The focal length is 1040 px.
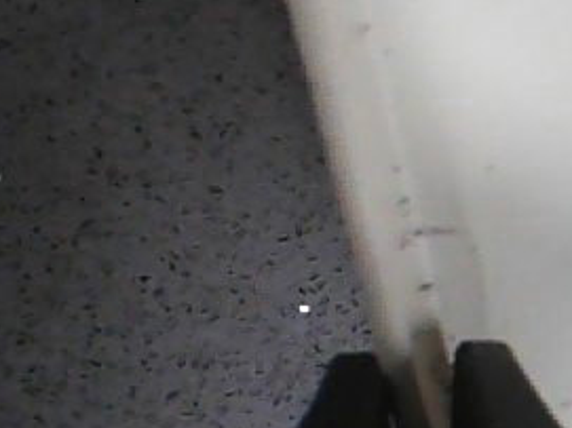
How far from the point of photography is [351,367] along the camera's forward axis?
0.355 feet

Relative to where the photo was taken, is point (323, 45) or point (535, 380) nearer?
point (535, 380)

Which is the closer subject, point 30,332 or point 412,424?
point 412,424

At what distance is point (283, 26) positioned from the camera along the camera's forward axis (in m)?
0.25

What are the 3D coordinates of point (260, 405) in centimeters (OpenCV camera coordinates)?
(-0.5, 4.3, 24.1)

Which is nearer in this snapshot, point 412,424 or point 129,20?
point 412,424

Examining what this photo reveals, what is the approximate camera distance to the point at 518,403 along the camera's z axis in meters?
0.10

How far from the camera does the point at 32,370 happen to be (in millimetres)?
242

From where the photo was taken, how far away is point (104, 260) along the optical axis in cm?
24.4

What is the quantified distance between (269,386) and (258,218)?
0.04 metres

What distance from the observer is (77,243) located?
24.5cm

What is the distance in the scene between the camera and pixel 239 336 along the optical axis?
0.24 m

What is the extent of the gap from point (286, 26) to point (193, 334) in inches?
2.92

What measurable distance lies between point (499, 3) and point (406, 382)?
2.12 inches

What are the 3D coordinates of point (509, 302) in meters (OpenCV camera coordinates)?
(0.029, 0.012, 0.136)

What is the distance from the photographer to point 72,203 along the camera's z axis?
246 mm

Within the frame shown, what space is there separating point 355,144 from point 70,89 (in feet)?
0.35

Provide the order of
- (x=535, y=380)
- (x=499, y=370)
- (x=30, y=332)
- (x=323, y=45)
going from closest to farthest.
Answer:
(x=499, y=370) → (x=535, y=380) → (x=323, y=45) → (x=30, y=332)

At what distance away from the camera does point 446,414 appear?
4.53 inches

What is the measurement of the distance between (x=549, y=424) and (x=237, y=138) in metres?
0.16

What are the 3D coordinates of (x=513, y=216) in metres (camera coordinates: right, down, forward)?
(0.030, 0.000, 0.138)

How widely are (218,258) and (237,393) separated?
0.100ft

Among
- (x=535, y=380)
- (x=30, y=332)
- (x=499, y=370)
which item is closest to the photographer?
(x=499, y=370)
